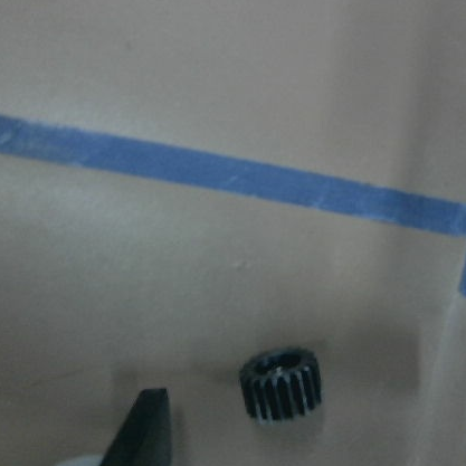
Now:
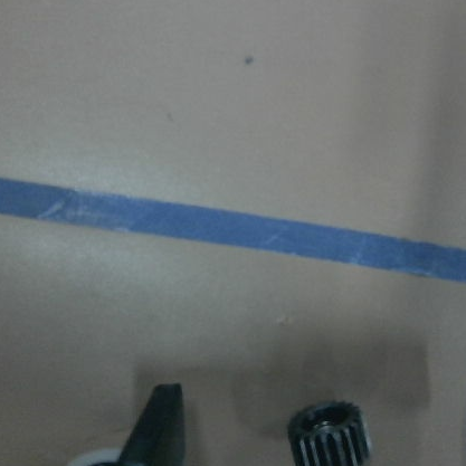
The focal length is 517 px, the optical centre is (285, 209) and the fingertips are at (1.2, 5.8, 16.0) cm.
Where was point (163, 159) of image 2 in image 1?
[120, 91]
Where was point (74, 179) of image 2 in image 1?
[24, 109]
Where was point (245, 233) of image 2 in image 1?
[204, 172]
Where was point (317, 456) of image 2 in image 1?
[268, 400]
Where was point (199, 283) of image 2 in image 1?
[154, 223]
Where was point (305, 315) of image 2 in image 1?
[263, 260]
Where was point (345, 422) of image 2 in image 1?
[298, 366]
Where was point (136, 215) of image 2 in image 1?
[90, 149]
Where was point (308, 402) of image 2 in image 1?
[263, 349]
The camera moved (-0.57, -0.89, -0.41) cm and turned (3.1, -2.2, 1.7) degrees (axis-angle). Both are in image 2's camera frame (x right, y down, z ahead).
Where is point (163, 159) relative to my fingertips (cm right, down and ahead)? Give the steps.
Same point in image 1: (120, 91)
Lens distortion: small
Corrected for the turn = (120, 91) rotated by (-3.1, 2.2, -1.7) degrees = (140, 126)
Parallax in y = 126 - 159 = -33 px
Pixels from centre = 126 - 209 = -83 px
Depth = (focal length * move down - pixels from centre * move ahead) / parallax = (517 * (-0.89) - (-83) * (-0.41)) / (-33) = (-460.13 - 34.03) / (-33) = -494.16 / (-33) = 15.0 cm
Right of the camera = (x - centre x) * depth / focal length = (163 - 285) * 15.0 / 517 = -3.5 cm
Down from the camera = (y - centre y) * depth / focal length = (159 - 209) * 15.0 / 517 = -1.5 cm
Offset = (right, down, depth) - fingertips = (-3.5, -1.5, 15.0) - (1.2, 5.8, 16.0) = (-4.7, -7.3, -1.0) cm
If I closed now, would that point be between the fingertips? no
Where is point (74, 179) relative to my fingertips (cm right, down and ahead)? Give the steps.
Same point in image 1: (24, 109)
Lens distortion: small
Corrected for the turn = (24, 109) rotated by (-3.1, 2.2, -1.7) degrees = (48, 147)
Parallax in y = 147 - 179 = -32 px
Pixels from centre = 147 - 209 = -62 px
Depth = (focal length * move down - pixels from centre * move ahead) / parallax = (517 * (-0.89) - (-62) * (-0.41)) / (-32) = (-460.13 - 25.42) / (-32) = -485.55 / (-32) = 15.2 cm
Right of the camera = (x - centre x) * depth / focal length = (74 - 285) * 15.2 / 517 = -6.2 cm
Down from the camera = (y - centre y) * depth / focal length = (179 - 209) * 15.2 / 517 = -0.9 cm
Offset = (right, down, depth) - fingertips = (-6.2, -0.9, 15.2) - (1.2, 5.8, 16.0) = (-7.4, -6.7, -0.8) cm
If I closed now, would that point be between the fingertips? no
